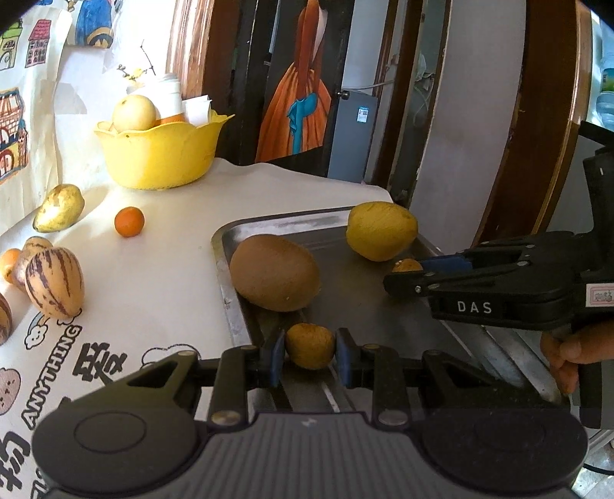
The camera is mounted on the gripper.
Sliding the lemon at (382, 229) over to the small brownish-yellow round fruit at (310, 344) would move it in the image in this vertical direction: down.
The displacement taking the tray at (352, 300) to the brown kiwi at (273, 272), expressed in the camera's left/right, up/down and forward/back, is 5.6 centimeters to the left, 2.2 centimeters up and 3.9 centimeters back.
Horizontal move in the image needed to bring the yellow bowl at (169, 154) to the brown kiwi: right.
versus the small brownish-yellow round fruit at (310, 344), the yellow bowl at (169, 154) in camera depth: farther
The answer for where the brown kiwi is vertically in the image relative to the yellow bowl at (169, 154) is down.
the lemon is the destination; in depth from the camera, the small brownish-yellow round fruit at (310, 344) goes farther
